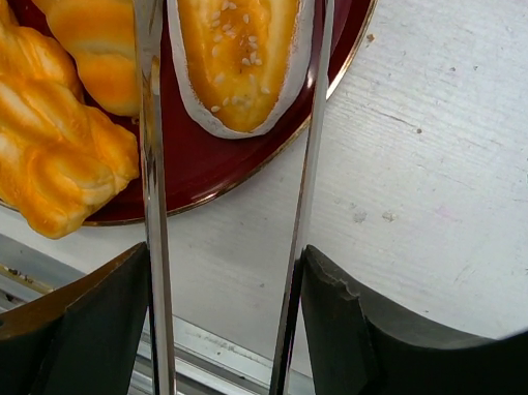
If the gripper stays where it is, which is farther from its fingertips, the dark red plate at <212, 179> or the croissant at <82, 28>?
The croissant.

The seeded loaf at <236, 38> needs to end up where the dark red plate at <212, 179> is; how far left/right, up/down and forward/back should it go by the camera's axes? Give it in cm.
1.4 cm to the left, then 5.8 cm down, then 4.7 cm forward.

